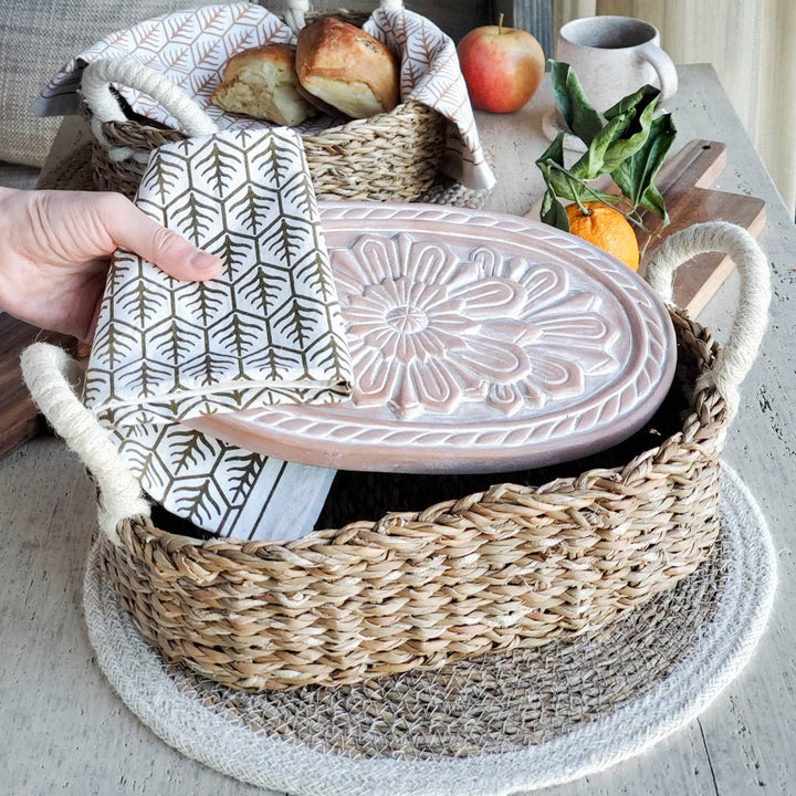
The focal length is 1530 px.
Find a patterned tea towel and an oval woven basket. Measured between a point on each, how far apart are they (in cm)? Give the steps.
Patterned tea towel: pixel (223, 333), depth ≈ 80.2 cm
Oval woven basket: pixel (443, 543), depth ≈ 77.1 cm
Gap across the image ≈ 15.7 cm
Depth gap = 80.2 - 77.1 = 3.1 cm
Total distance = √(gap across the image² + depth gap²) = √(15.7² + 3.1²) = 16.0 cm
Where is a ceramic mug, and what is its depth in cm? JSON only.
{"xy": [616, 58], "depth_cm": 125.8}
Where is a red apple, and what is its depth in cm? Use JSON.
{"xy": [501, 66], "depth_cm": 134.8}
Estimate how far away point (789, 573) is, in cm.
88.8
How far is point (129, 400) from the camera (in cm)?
77.3
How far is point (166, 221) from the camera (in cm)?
85.8
